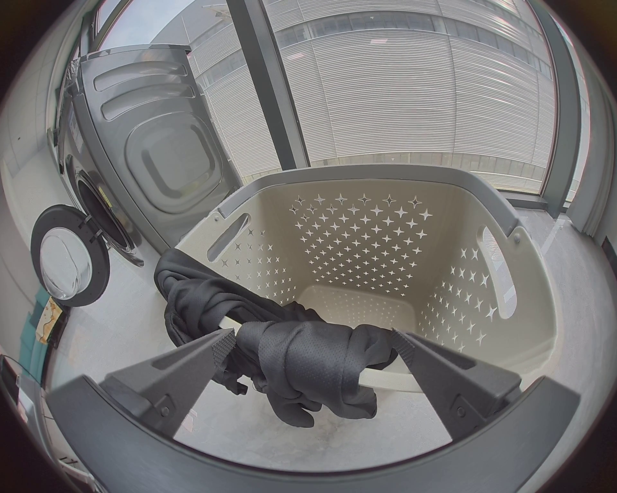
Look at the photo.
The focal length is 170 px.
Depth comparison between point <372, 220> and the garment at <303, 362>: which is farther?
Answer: Point <372, 220>.
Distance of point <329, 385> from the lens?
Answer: 8.3 cm.
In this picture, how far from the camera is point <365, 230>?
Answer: 30.8 cm.
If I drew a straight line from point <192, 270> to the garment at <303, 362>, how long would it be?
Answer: 16.6 cm.
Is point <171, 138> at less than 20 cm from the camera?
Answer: No.
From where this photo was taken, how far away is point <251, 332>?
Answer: 12.0 cm.
